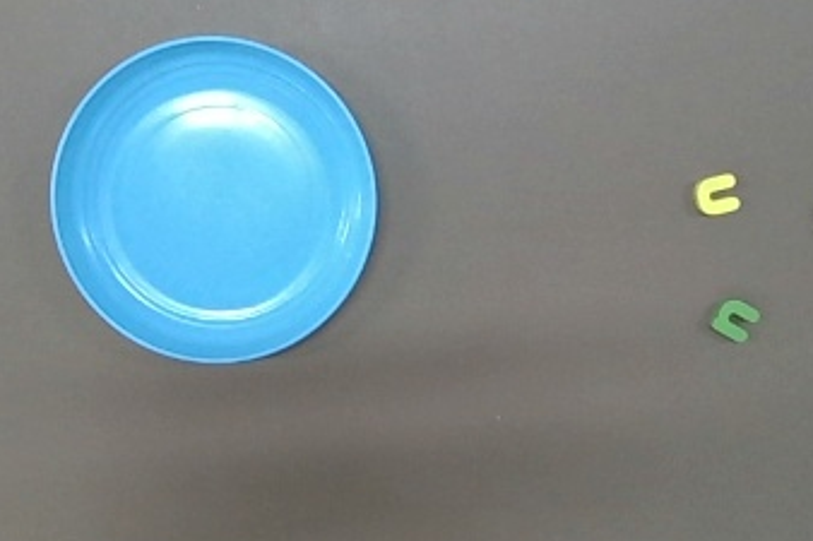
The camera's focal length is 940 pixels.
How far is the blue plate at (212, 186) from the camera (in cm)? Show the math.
Physical span: about 19.7 cm
Edges: (51, 199), (376, 199)
Span in the image = 376 - 51 = 325 px
Distance = focal length * physical span / span in the image = 940 * 19.7 / 325 = 57.0 cm
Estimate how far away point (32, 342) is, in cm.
59.9
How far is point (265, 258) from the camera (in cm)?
58.1
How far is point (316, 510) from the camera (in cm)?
60.4
